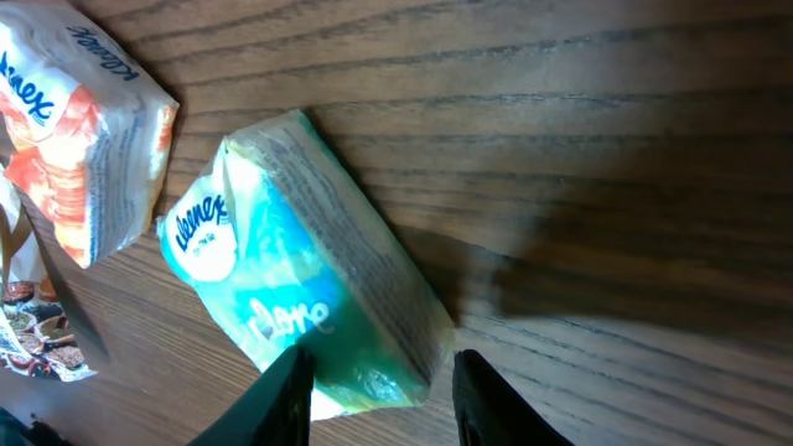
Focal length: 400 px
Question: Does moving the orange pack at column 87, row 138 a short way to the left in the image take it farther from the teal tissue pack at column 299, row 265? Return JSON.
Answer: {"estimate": "yes"}

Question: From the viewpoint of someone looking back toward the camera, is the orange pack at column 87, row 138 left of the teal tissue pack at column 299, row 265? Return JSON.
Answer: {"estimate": "no"}

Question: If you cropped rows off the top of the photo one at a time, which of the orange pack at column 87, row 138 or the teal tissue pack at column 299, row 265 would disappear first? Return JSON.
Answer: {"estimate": "the orange pack"}

